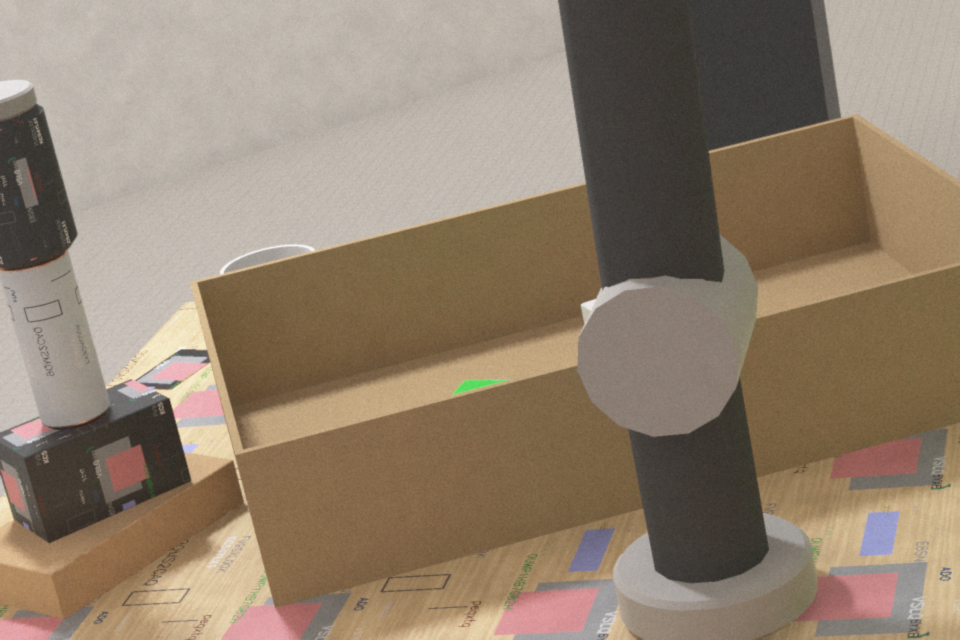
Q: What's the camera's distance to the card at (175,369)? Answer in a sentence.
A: Relative to the camera, the card at (175,369) sits at a depth of 2.10 metres.
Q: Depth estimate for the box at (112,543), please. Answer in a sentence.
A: From where the picture was taken, the box at (112,543) is about 1.69 metres away.
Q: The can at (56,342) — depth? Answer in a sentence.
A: The estimated depth of the can at (56,342) from the camera is 1.68 metres.
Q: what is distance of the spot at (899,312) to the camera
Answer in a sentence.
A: Looking through the camera, the spot at (899,312) is about 1.64 metres away.
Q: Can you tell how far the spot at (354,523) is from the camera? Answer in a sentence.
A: From the lens, the spot at (354,523) is about 1.60 metres away.
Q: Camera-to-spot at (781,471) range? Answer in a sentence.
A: The range from the camera to the spot at (781,471) is 1.66 metres.
